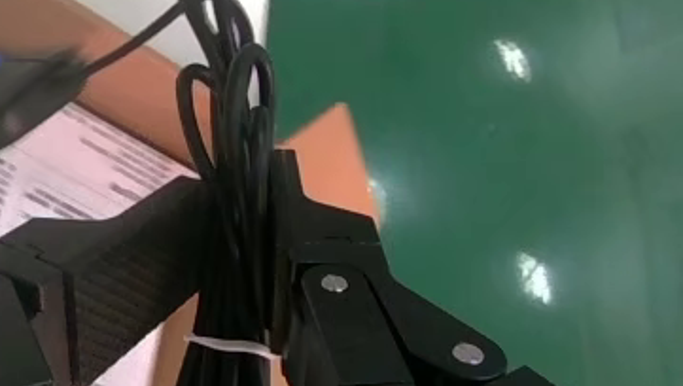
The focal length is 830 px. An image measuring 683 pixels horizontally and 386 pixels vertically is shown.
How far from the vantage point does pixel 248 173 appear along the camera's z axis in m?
0.145

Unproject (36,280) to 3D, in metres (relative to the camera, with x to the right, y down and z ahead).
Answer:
(-0.043, 0.013, 0.112)

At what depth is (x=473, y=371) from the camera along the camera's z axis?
103 mm

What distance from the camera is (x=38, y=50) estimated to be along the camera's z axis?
0.280 meters

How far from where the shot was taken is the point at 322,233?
0.426ft

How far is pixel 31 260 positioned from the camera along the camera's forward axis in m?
0.116

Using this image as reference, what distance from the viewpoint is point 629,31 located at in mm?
2656

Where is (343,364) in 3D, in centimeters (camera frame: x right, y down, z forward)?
(0.0, 2.0, 10.1)

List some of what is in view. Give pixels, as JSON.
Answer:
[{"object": "bundled thin mouse cable", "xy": [231, 267]}]

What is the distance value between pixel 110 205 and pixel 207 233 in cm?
16.8

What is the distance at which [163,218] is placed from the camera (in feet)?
0.442

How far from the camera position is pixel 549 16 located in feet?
7.743
